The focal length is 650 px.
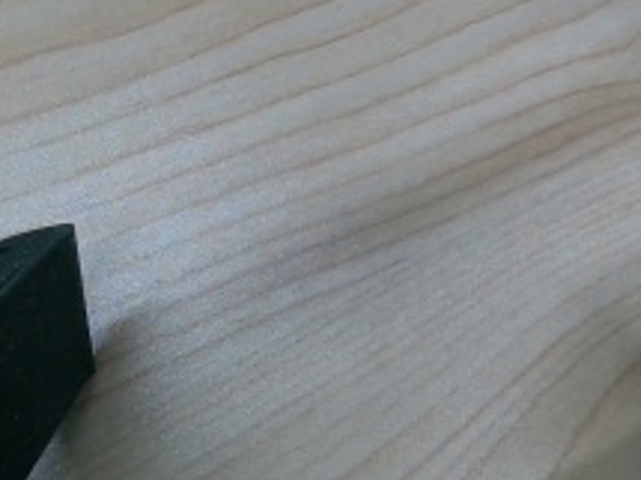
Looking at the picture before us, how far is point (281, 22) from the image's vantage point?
0.417 feet

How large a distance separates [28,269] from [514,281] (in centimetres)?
7.1

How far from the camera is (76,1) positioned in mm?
129

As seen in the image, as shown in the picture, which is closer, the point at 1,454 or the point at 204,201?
the point at 1,454

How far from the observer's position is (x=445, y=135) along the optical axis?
11.6 cm

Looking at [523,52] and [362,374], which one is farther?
[523,52]

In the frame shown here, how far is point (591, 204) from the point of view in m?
0.110

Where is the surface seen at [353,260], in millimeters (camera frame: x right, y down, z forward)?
(5, 3, 105)

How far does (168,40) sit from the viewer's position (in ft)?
0.410

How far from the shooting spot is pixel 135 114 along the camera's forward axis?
0.117m

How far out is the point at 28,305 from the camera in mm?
74

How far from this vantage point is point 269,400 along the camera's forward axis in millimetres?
95

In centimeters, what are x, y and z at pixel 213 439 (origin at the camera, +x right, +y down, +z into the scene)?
(-1.5, 2.9, 9.3)

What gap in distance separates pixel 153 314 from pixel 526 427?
0.192ft

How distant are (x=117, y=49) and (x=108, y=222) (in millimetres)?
37

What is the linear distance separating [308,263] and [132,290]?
0.092 feet

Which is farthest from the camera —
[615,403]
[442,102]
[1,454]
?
[442,102]

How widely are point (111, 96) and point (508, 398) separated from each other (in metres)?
0.086

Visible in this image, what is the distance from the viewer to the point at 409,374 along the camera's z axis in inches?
3.81

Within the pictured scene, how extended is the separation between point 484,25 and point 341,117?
0.036 metres

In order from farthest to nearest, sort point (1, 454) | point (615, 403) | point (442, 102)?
point (442, 102) > point (615, 403) > point (1, 454)

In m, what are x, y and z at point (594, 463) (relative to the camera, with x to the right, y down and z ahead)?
(0.039, 0.032, 0.091)
